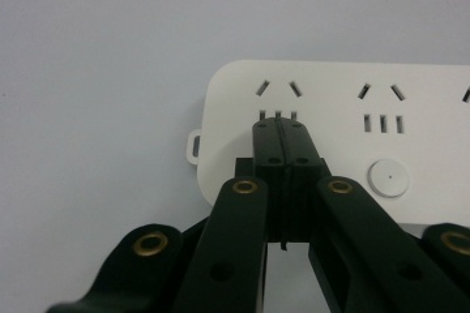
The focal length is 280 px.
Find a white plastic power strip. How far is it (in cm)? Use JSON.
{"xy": [421, 132], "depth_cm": 11.1}
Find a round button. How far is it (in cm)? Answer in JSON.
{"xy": [388, 178], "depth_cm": 10.6}
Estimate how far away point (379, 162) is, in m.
0.11
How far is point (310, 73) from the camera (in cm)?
12.1
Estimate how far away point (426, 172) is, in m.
0.11
